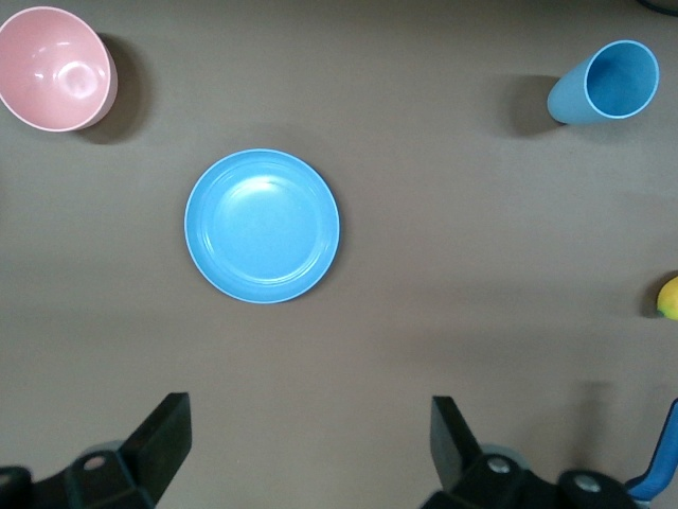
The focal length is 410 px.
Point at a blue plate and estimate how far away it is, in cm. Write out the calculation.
Position in the image: (262, 214)
Edge pixels: (184, 226), (338, 226)
Apparent size = 338 - 184 = 154 px
True size: about 19.7 cm
Distance from the camera = focal length * true size / apparent size = 410 * 19.7 / 154 = 52.4 cm
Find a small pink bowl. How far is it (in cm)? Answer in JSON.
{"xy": [57, 68], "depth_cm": 50.2}
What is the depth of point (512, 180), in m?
0.539
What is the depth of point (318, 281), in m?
0.556
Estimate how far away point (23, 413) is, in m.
0.582
